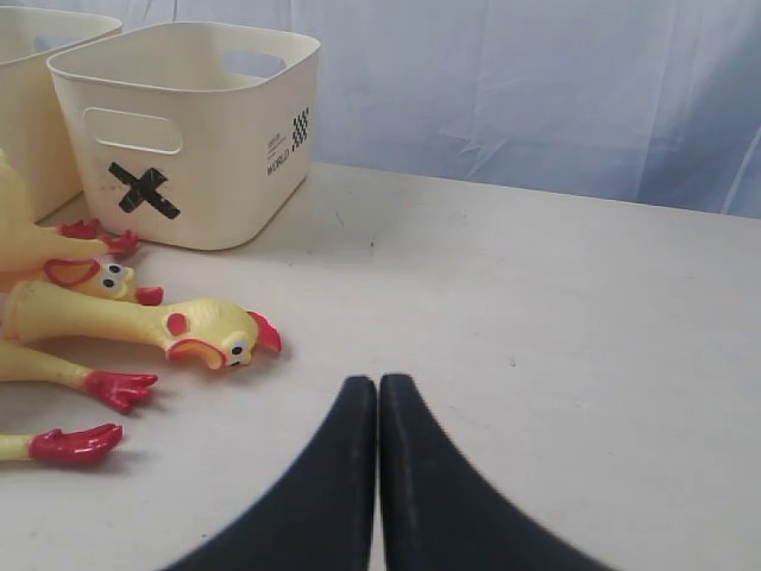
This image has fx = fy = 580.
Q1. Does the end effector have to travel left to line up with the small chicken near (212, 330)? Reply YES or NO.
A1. YES

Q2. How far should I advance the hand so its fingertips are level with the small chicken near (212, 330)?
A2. Something like 24.1 cm.

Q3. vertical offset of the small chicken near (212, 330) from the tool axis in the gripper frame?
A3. Go 10.3 cm down.

